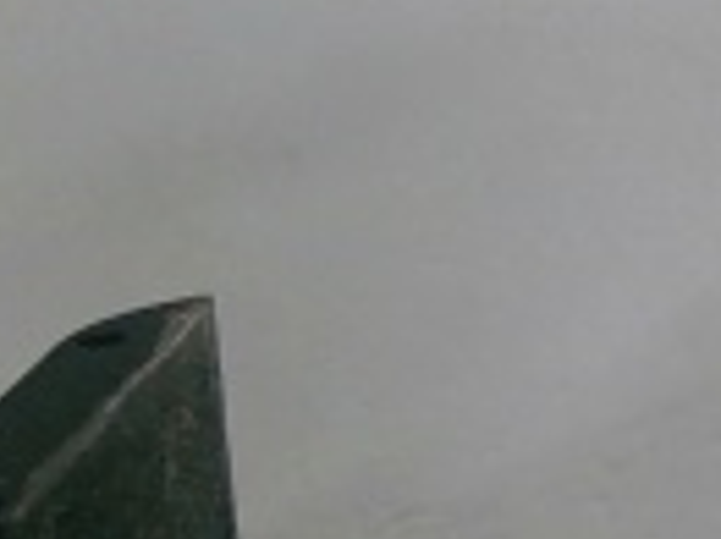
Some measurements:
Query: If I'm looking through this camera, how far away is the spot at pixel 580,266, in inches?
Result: 6.6in
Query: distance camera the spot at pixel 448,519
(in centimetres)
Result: 14.7cm
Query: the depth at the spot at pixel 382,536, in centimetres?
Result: 14.5cm
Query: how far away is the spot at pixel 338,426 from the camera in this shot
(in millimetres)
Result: 154mm
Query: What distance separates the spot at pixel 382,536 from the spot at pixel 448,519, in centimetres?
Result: 0.8cm
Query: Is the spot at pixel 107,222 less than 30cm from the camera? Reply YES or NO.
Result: YES
